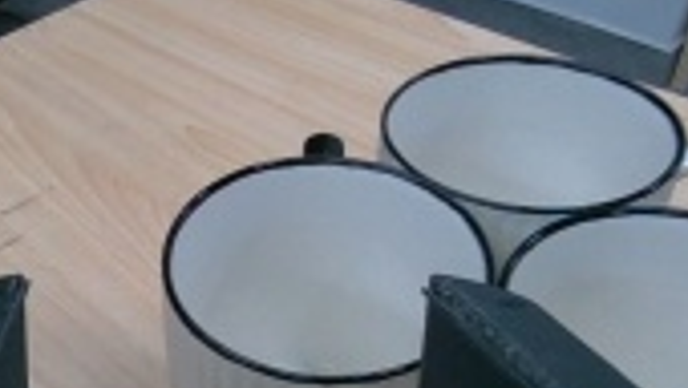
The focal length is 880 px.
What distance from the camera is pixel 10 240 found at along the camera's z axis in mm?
376

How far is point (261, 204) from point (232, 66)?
0.819 feet

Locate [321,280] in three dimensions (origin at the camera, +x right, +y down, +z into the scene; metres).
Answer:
(-0.008, 0.027, 0.281)

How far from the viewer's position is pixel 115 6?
1.840 feet

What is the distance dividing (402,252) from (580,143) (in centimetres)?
8.4

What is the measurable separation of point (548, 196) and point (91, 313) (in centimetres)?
17.7

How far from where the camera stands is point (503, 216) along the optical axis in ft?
0.84

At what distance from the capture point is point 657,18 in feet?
5.25

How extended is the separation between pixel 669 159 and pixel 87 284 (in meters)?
0.22

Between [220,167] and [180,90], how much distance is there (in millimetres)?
76

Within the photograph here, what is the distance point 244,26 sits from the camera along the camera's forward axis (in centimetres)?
54.1

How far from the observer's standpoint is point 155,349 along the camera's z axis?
13.05 inches

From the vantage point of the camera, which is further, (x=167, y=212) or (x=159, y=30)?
(x=159, y=30)

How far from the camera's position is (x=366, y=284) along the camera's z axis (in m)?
0.28

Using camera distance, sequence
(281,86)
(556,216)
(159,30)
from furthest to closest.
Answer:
(159,30)
(281,86)
(556,216)

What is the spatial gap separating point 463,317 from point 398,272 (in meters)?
0.17

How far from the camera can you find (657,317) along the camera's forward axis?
26.2 cm

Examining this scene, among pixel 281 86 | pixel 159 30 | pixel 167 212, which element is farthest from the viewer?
pixel 159 30

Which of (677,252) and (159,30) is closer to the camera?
(677,252)

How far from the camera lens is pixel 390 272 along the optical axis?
0.890ft

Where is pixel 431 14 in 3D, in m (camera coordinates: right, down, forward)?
(0.047, -0.105, 0.556)

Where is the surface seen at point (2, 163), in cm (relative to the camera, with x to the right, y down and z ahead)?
(-17.1, -1.7, 42.2)
